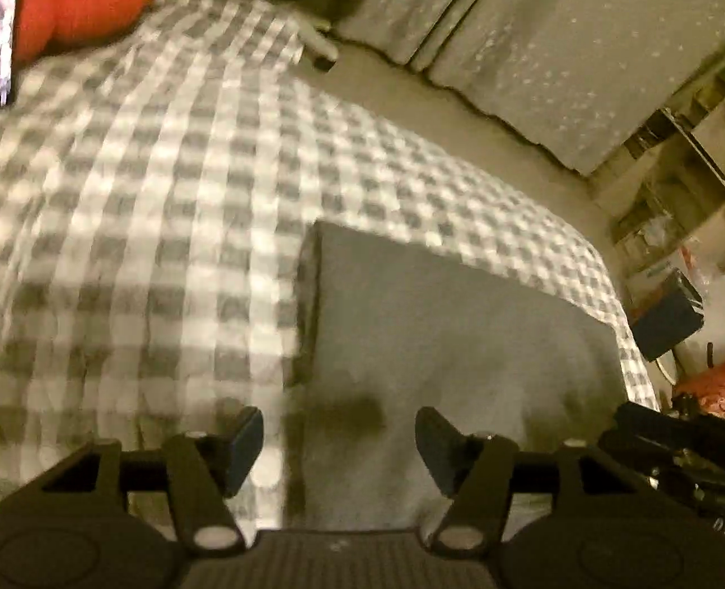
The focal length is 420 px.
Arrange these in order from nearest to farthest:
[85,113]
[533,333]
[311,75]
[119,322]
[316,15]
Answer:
[119,322] → [85,113] → [533,333] → [311,75] → [316,15]

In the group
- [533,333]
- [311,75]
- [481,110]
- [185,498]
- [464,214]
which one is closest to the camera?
[185,498]

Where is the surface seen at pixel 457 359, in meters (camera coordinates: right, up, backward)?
(0.053, -0.036, -0.228)

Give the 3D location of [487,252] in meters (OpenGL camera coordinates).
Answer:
(0.101, 0.035, -0.327)

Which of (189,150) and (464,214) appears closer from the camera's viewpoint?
(189,150)

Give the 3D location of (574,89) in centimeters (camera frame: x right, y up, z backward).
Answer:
(98.7, 95.7, -159.4)

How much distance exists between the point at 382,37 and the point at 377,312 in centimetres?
167.1

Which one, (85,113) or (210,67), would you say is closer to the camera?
(85,113)

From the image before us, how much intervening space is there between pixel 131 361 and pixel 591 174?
95.31 inches

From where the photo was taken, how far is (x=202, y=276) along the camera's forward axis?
7.02 inches

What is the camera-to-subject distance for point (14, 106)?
0.565 ft

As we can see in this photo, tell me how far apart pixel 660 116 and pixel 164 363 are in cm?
247.7

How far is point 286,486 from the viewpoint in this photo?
150 millimetres

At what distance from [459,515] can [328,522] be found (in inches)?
4.13

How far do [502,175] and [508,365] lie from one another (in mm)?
1434

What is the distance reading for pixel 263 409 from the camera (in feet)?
0.53

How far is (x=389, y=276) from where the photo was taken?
0.23 m

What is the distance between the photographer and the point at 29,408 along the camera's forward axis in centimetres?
11.2

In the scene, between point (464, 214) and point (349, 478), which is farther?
point (464, 214)

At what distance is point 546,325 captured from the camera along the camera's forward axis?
29.3 centimetres

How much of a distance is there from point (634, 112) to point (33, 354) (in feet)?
7.67

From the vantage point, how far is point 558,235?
1.445 feet

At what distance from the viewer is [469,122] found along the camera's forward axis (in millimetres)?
1644
